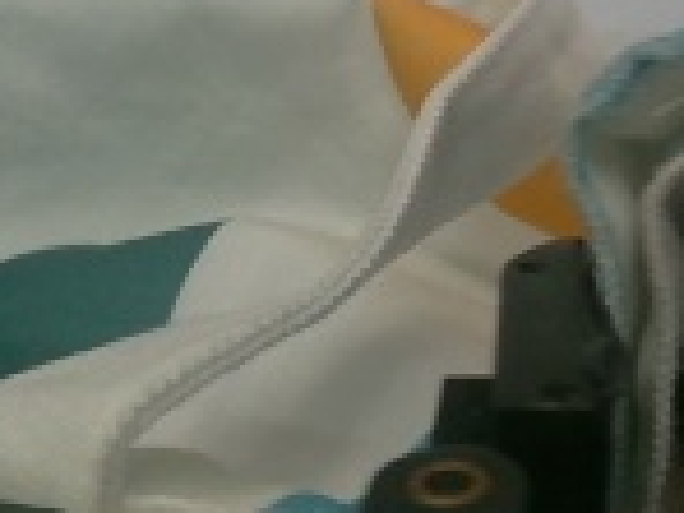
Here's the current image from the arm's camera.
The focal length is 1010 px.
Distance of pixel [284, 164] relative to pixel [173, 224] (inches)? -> 1.2 inches.
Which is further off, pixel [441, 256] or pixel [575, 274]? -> Pixel [441, 256].
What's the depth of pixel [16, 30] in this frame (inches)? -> 10.0 inches.
